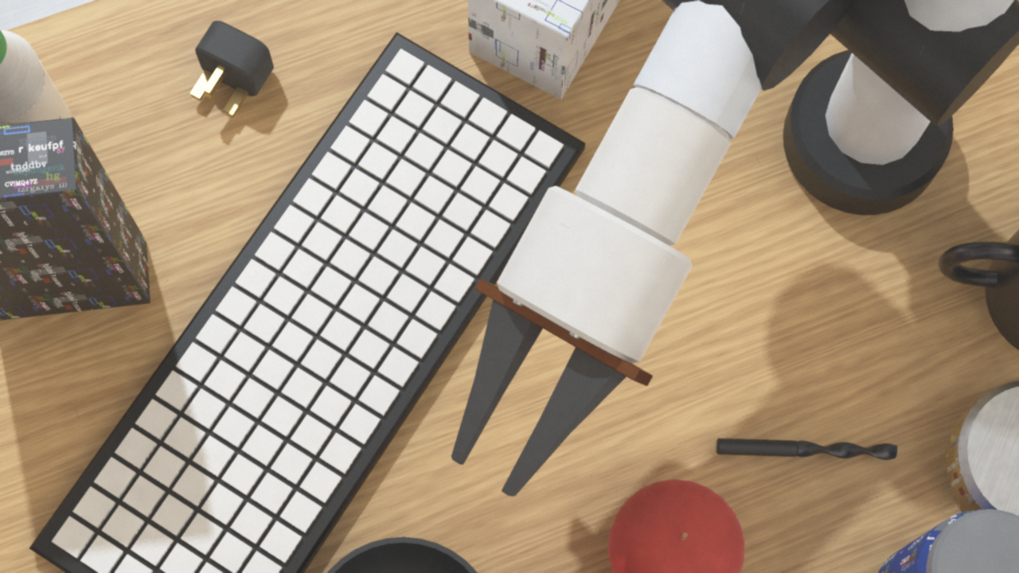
For this image, determine the depth of the surface at x=761, y=95. Measure in metres.
approx. 1.034m
Determine whether the mug near x=991, y=279 is located at a distance greater than 0.5m from the camera. Write 1 for yes and 0 for no.
1
Tell me the distance from the viewpoint to the keyboard near x=318, y=332. Measure in metres.
approx. 0.974m
